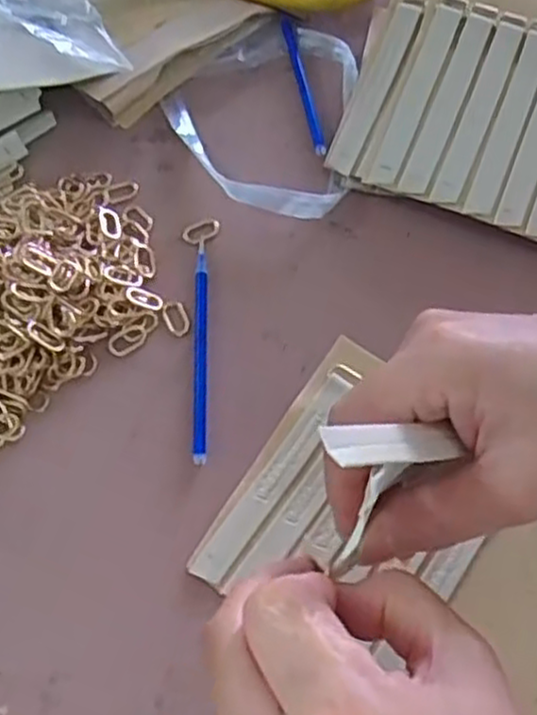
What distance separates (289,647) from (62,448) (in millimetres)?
169

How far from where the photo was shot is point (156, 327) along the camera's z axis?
13.70 inches

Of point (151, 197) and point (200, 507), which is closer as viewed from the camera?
point (200, 507)

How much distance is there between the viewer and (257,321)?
13.71 inches

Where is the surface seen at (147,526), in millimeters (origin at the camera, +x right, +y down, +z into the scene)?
(-49, 69, 316)

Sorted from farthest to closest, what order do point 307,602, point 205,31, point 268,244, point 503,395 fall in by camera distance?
point 205,31 > point 268,244 > point 503,395 > point 307,602

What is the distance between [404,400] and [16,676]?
0.611ft

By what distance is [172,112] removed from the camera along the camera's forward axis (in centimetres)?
39.1

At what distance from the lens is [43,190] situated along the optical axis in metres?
0.366

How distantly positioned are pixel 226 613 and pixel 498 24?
0.306m

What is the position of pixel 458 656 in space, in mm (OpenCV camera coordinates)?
(53, 83, 212)

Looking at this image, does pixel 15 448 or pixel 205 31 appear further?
pixel 205 31

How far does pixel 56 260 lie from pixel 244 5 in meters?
0.182

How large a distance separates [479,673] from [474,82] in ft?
0.949

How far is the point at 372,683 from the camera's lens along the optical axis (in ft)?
0.601

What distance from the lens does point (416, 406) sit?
228mm

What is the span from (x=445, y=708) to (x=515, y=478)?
0.219 feet

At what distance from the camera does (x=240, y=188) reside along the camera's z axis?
36.2 centimetres

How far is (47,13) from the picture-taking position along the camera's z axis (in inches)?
15.20

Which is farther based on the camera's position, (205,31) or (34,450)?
(205,31)

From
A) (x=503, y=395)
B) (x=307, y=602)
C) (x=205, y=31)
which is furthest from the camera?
(x=205, y=31)

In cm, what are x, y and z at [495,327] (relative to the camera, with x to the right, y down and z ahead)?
(7.3, -1.0, 23.7)

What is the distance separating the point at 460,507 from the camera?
231 millimetres
